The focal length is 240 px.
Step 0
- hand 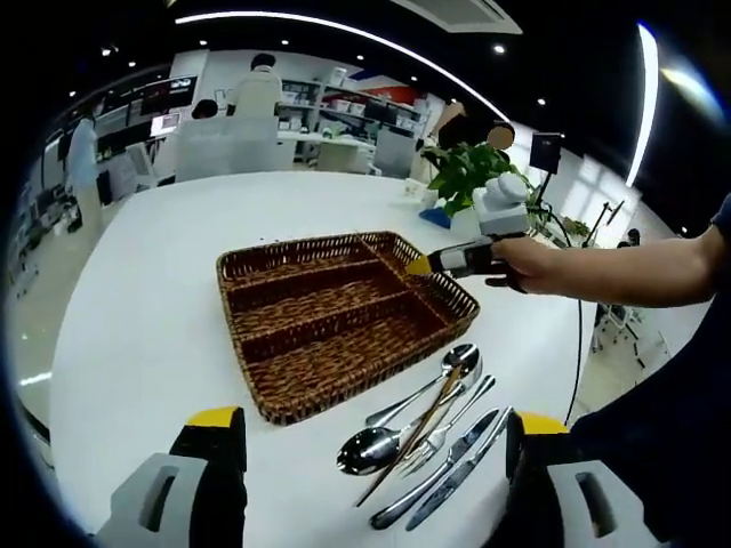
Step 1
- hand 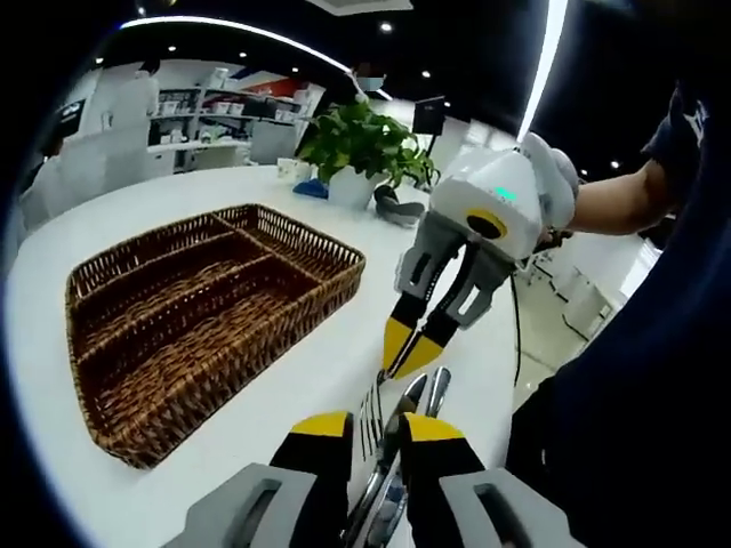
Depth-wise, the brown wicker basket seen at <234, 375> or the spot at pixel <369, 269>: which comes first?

The brown wicker basket seen at <234, 375>

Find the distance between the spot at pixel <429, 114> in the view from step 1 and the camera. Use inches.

63.5 in

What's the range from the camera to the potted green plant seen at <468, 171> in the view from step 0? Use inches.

22.7 in

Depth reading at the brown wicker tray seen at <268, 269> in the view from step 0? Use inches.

14.5 in

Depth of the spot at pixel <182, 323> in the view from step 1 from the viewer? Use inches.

6.6 in

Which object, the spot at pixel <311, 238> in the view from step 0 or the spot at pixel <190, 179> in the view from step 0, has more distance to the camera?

The spot at pixel <190, 179> in the view from step 0

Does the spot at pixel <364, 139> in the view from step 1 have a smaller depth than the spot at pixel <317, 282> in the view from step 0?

No

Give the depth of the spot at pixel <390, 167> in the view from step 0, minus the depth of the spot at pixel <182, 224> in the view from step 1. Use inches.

64.1 in

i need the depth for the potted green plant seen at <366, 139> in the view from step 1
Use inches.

20.5 in

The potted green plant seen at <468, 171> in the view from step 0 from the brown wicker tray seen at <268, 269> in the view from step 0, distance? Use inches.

22.4 in

